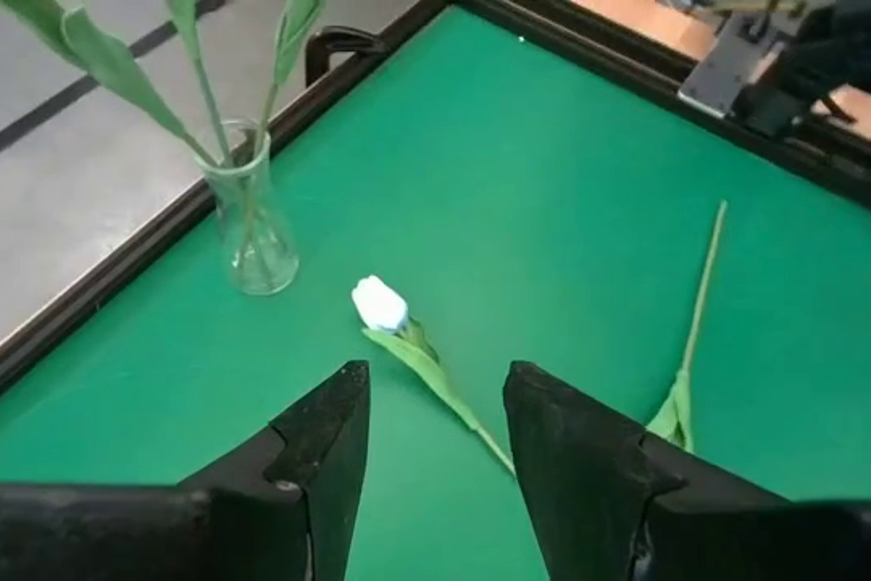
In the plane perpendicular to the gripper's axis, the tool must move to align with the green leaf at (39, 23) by 0.13 m to the left and 0.08 m up.
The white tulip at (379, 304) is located 0.30 m from the end effector's fingertips.
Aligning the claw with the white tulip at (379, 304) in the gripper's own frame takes 0.01 m to the left and 0.09 m down.
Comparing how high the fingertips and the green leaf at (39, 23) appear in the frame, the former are lower.
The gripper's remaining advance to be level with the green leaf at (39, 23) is 0.11 m.
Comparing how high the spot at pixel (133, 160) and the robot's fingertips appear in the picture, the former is higher.
